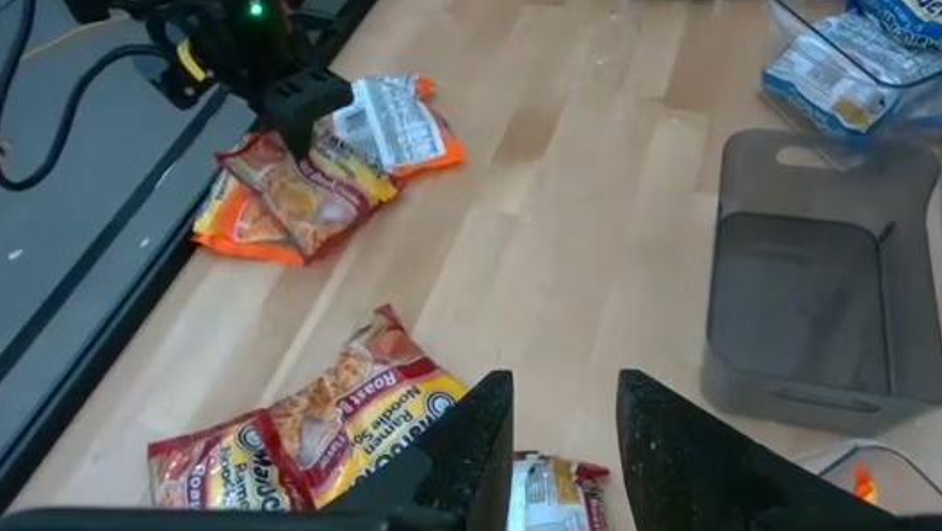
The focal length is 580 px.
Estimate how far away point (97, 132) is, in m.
2.07
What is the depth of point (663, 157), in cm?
52.5
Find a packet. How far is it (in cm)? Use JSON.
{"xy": [348, 421], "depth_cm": 37.5}
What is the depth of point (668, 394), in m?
0.09
